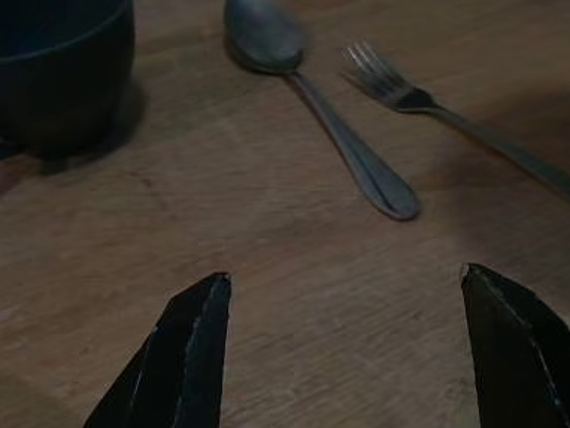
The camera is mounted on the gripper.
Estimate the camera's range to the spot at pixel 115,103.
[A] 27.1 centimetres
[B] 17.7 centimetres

A

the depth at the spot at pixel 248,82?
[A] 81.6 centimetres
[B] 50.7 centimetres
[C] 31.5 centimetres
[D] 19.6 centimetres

C

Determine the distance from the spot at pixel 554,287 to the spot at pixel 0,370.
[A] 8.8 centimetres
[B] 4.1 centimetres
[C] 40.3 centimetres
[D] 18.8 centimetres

D

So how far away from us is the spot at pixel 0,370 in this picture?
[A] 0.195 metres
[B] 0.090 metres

A

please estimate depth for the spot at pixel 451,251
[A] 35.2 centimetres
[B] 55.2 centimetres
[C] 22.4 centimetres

C

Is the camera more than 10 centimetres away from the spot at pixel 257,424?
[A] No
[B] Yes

B

